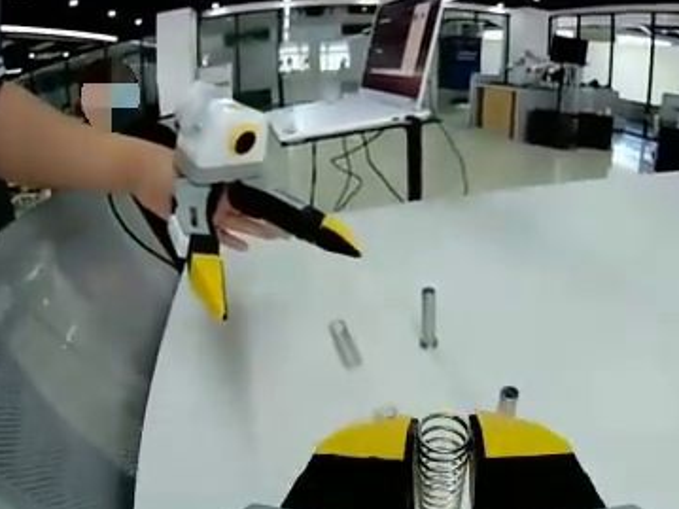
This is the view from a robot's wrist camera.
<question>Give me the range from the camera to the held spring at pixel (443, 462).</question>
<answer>0.11 m</answer>
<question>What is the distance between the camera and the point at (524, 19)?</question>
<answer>4.81 m</answer>
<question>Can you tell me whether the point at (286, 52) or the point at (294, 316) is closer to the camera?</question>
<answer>the point at (294, 316)</answer>
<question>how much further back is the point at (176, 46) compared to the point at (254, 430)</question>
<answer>4.47 m</answer>
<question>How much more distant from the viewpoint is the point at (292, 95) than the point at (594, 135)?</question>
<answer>0.99 m</answer>
